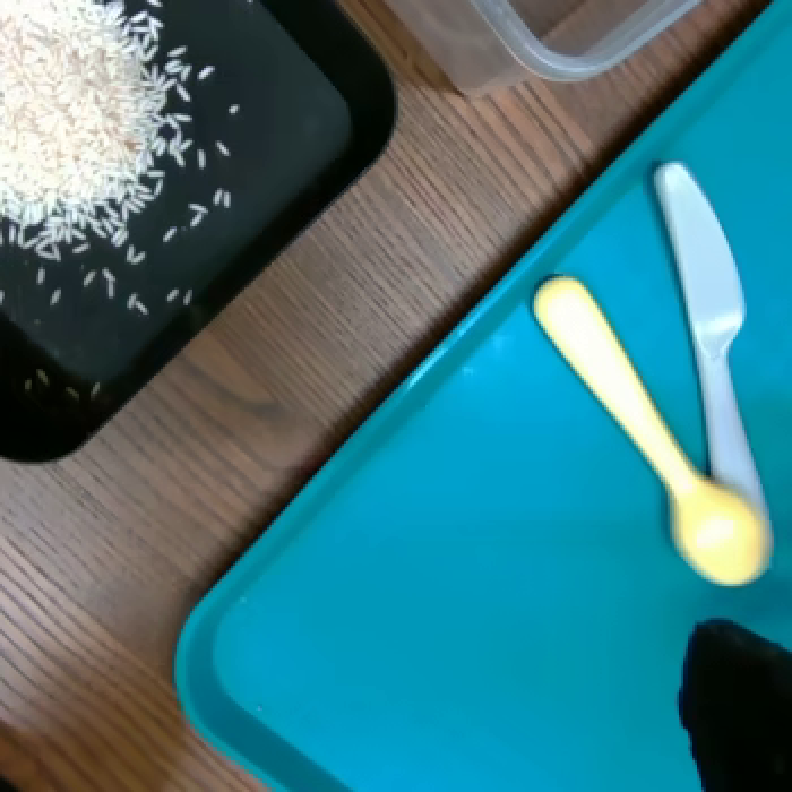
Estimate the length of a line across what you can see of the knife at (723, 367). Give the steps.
Physical span ~ 14.4 cm
Edge pixels: (684, 165), (750, 500)
Span in pixels = sqrt((750 - 684)**2 + (500 - 165)**2) = 341 px
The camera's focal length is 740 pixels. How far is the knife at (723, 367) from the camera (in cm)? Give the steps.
Distance from the camera = focal length * physical span / span in pixels = 740 * 14.4 / 341 = 31.2 cm
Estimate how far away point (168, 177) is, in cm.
27.2
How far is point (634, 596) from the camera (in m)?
0.327
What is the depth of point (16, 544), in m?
0.298
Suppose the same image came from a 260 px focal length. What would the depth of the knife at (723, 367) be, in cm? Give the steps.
Distance from the camera = focal length * physical span / span in pixels = 260 * 14.4 / 341 = 11.0 cm
